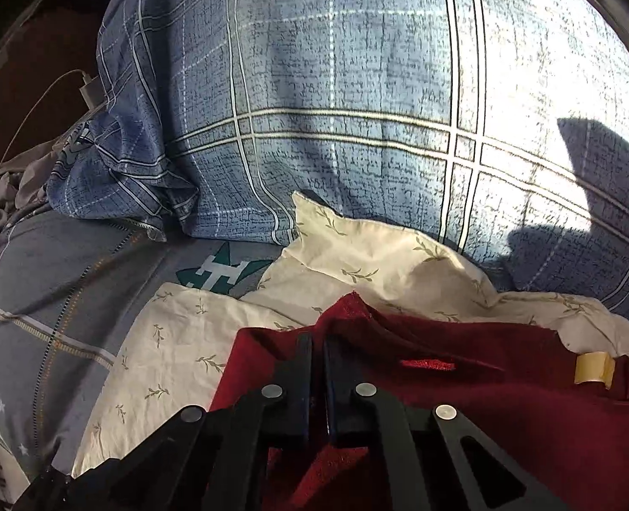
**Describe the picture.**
A black two-fingered gripper reaches over a dark red cloth lying on a cream fabric with leafy sprigs, with blue plaid-like fabric behind and a grey patterned fabric to the left.

**quick q: the red garment at column 500, row 396 farther from cam than the spot at column 351, row 70? True or false?**
False.

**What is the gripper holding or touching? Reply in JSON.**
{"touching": "dark red fabric"}

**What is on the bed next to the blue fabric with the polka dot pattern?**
The blue fabric has a pattern of pale crossing lines, not polka dots, and next to it is a cream cloth with small leafy sprigs.

